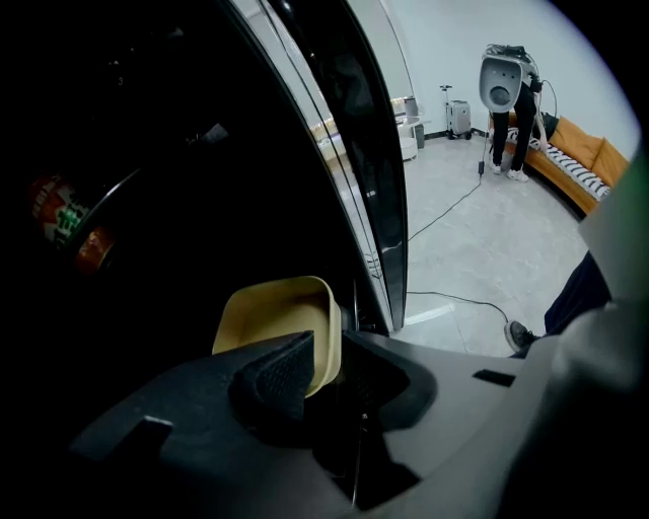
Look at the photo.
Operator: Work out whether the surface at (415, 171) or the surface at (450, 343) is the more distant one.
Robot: the surface at (415, 171)
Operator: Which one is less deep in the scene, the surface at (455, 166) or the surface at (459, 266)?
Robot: the surface at (459, 266)
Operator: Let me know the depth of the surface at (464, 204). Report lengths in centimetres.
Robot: 90.7 centimetres
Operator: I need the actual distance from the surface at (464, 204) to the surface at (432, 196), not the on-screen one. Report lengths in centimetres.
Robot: 27.4 centimetres
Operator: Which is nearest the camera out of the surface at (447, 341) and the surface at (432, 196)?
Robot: the surface at (447, 341)
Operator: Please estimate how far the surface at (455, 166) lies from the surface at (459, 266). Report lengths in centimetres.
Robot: 125.0 centimetres
